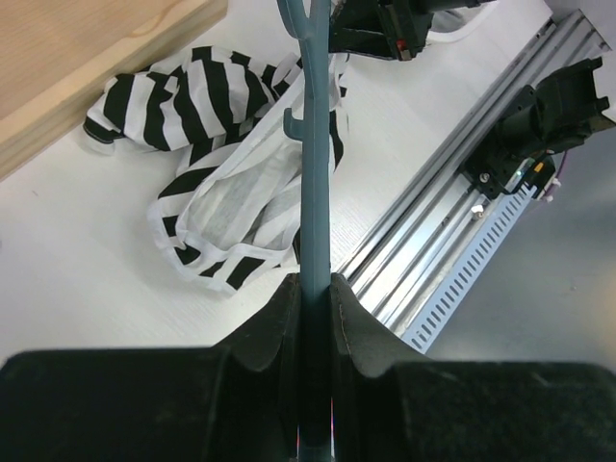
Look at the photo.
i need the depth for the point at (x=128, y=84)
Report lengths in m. About 0.357 meters.
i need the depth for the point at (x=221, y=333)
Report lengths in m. About 0.399 meters.
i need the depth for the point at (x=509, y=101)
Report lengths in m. About 0.566 meters.
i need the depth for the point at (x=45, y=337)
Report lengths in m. About 0.348 meters.
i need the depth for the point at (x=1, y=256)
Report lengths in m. About 0.345 meters.
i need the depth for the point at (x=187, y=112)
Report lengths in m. About 0.349 meters.
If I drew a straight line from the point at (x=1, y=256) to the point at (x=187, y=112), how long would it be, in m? About 0.218 meters.
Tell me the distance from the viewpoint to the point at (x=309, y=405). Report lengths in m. About 0.107 meters.
